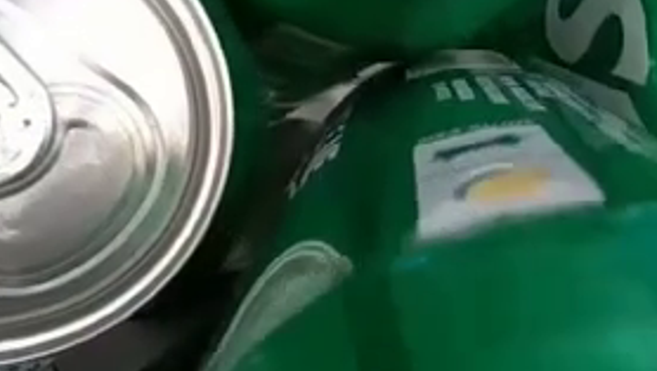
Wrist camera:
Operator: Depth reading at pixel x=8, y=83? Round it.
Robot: Looks like 0.09 m.
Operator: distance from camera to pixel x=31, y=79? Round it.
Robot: 0.09 m from the camera.
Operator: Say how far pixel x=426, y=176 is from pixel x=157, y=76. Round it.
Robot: About 0.04 m, straight-line.
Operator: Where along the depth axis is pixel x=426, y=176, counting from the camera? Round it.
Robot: That's 0.08 m.
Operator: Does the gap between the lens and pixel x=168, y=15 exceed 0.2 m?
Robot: Nope.
